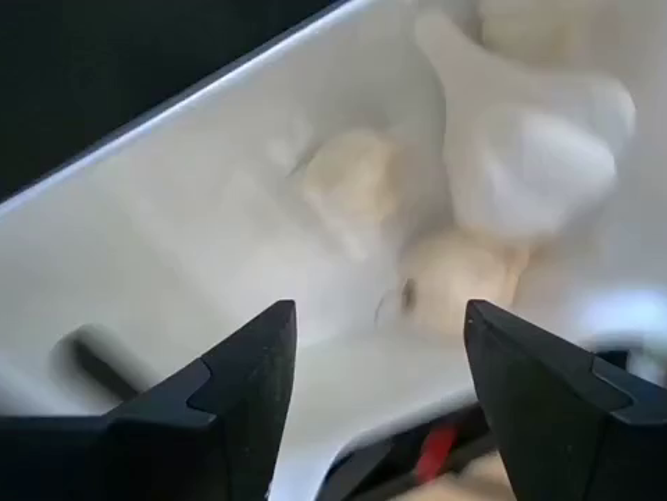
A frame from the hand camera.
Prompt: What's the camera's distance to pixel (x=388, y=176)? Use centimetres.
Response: Approx. 17.5 centimetres.

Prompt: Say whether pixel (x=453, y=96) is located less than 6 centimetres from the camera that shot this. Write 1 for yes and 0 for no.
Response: 0

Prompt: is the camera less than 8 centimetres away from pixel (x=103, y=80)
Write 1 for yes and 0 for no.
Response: 0

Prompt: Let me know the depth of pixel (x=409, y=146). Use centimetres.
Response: Approx. 17.0 centimetres.

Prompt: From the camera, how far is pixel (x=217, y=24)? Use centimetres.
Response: Approx. 14.8 centimetres.

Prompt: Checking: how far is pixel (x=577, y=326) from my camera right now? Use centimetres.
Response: Approx. 17.5 centimetres.

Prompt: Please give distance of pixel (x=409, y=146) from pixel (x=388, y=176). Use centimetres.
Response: Approx. 1.4 centimetres.

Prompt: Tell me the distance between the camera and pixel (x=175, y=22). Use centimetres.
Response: Approx. 14.7 centimetres.

